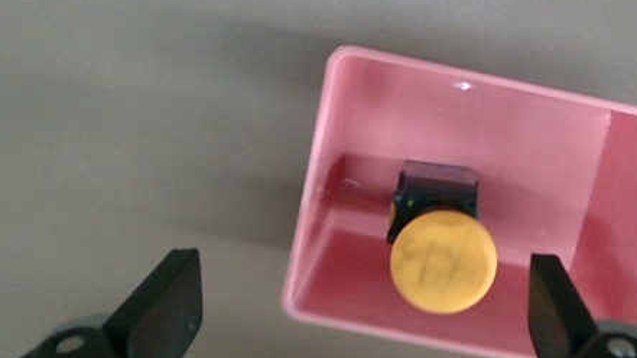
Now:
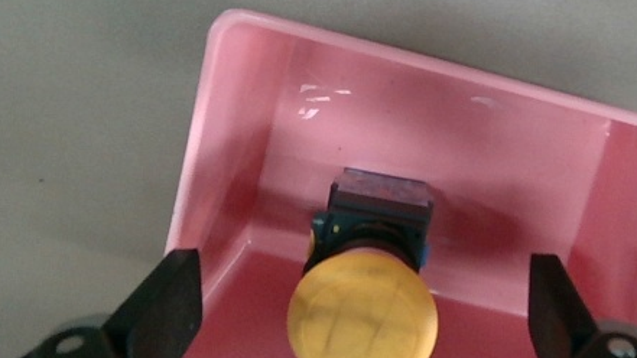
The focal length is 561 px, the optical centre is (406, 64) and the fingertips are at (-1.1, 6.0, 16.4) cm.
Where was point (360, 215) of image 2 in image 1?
[427, 192]
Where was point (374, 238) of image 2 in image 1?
[443, 205]
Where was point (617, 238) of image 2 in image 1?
[617, 203]
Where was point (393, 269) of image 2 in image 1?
[465, 221]
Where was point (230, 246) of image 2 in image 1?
[322, 225]
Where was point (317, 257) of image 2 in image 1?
[401, 221]
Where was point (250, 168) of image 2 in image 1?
[337, 164]
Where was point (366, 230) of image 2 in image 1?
[434, 201]
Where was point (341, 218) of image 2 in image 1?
[414, 194]
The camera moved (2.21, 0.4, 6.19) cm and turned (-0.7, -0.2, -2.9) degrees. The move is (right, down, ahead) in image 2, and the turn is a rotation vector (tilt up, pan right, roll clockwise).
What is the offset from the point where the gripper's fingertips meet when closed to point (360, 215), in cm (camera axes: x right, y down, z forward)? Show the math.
Match in image 1: (427, 192)
Lens distortion: small
With the camera's turn undone = (427, 192) rotated by (0.7, 0.2, 2.9) degrees = (423, 186)
Shift in x = 423 − 360 = 63 px
Pixels from centre = 423 − 406 = 17 px
Depth = (focal length × move right − pixels from centre × move ahead) / shift = (561 × 2.21 − 17 × 6.19) / 63 = (1239.81 − 105.23) / 63 = 1134.58 / 63 = 18.0 cm
Right of the camera = (x − centre x) × depth / focal length = (360 − 406) × 18.0 / 561 = -1.5 cm
Down from the camera = (y − centre y) × depth / focal length = (215 − 64) × 18.0 / 561 = 4.8 cm
From the fingertips = (right, down, depth) − fingertips = (-1.5, 4.8, 18.0) − (-1.1, 6.0, 16.4) = (-0.4, -1.2, 1.6) cm
Is that point where the fingertips would close? no
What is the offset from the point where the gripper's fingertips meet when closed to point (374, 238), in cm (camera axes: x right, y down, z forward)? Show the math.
Match in image 1: (443, 205)
Lens distortion: small
With the camera's turn undone = (443, 205) rotated by (0.7, 0.2, 2.9) degrees = (438, 200)
Shift in x = 438 − 374 = 64 px
Pixels from centre = 438 − 406 = 32 px
Depth = (focal length × move right − pixels from centre × move ahead) / shift = (561 × 2.21 − 32 × 6.19) / 64 = (1239.81 − 198.08) / 64 = 1041.73 / 64 = 16.3 cm
Right of the camera = (x − centre x) × depth / focal length = (374 − 406) × 16.3 / 561 = -0.9 cm
Down from the camera = (y − centre y) × depth / focal length = (238 − 64) × 16.3 / 561 = 5.1 cm
From the fingertips = (right, down, depth) − fingertips = (-0.9, 5.1, 16.3) − (-1.1, 6.0, 16.4) = (0.2, -0.9, -0.1) cm
Is that point where the fingertips would close? yes
